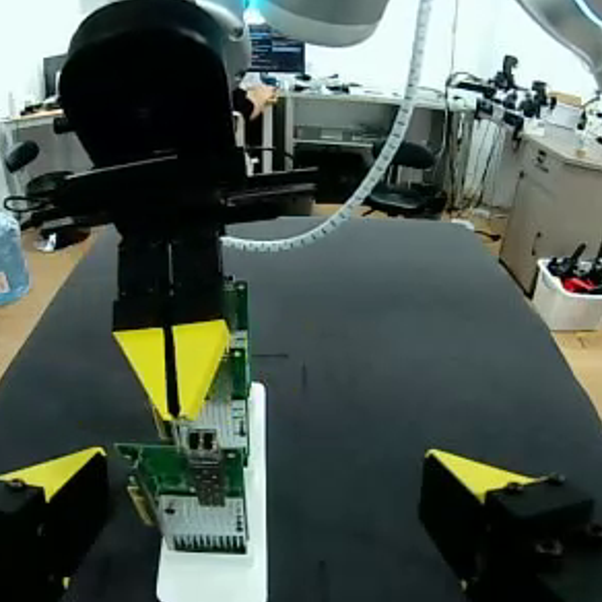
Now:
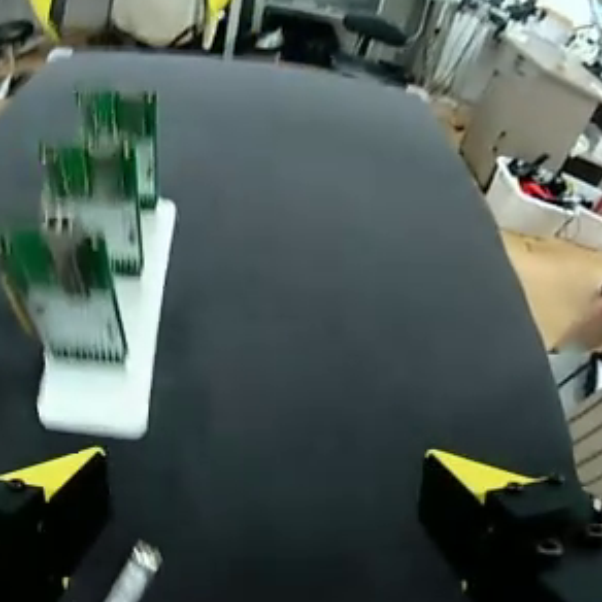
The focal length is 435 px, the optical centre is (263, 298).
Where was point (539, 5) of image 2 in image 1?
[547, 92]
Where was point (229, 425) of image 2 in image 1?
[346, 590]
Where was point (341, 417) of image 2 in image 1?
[447, 566]
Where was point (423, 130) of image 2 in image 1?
[476, 264]
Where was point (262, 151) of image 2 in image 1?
[335, 315]
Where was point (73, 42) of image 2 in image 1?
hidden
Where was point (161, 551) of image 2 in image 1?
out of view
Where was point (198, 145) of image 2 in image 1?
[273, 315]
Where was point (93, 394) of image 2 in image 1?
[211, 574]
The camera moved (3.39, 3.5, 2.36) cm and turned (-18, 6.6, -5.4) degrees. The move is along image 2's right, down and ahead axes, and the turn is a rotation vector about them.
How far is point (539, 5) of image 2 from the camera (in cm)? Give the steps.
Same point in image 1: (547, 92)
Lens distortion: too large to triangulate
Depth by eye ≈ 145.8 cm
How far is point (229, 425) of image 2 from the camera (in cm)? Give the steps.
Same point in image 1: (346, 590)
Lens distortion: too large to triangulate
Depth by eye ≈ 29.4 cm
